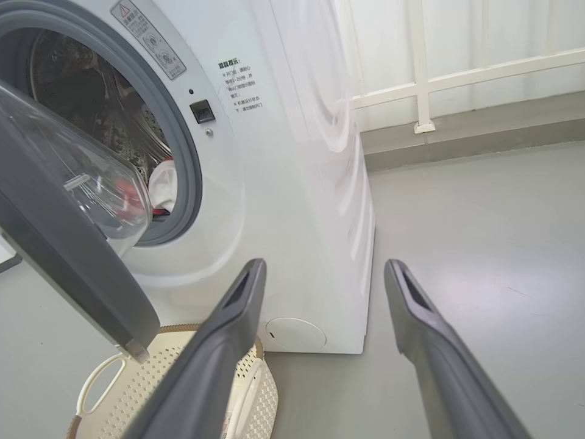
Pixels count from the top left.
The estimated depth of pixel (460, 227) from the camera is 73.5 cm.
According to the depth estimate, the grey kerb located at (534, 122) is 92.8 cm from the camera.
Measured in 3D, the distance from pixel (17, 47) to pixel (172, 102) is 25.3 cm.
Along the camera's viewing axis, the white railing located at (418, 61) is 103.1 cm out.
